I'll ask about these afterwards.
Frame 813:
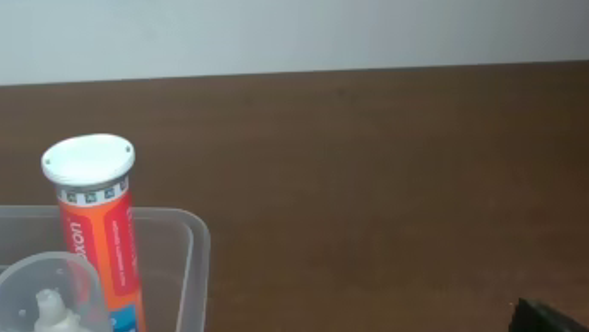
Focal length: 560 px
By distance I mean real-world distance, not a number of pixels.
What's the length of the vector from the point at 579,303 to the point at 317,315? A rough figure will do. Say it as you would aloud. fifteen centimetres
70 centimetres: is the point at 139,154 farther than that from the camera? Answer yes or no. no
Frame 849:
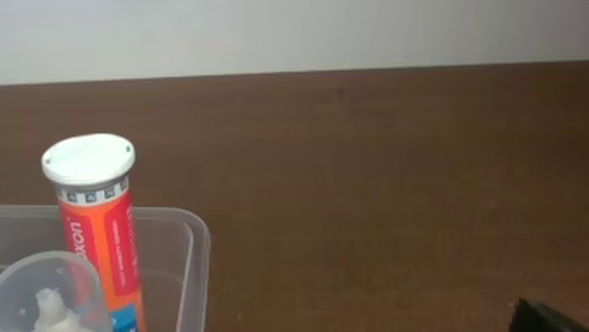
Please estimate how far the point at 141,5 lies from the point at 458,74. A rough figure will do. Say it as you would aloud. thirty-five centimetres
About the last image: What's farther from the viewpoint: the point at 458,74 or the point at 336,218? the point at 458,74
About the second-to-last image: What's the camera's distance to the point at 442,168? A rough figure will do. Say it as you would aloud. forty-seven centimetres
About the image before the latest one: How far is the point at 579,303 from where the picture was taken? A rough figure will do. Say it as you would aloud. thirty-five centimetres
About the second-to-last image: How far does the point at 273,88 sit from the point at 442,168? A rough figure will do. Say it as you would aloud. twenty-one centimetres
